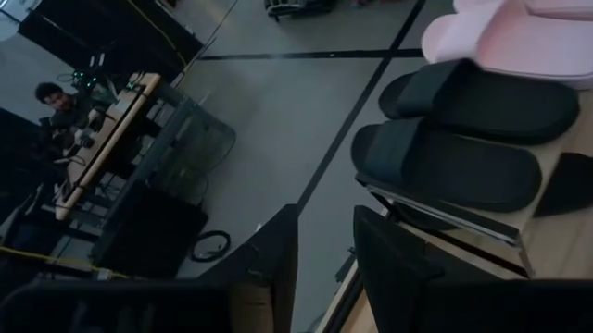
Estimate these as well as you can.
the black slide at (493, 106) separation from fingertips (metres)	0.350
forward reach from the jaw tips to the pale pink slide at (522, 44) (metres)	0.313
end effector lateral offset to the pale pink slide at (522, 44) (metres; positive means right)	+0.273
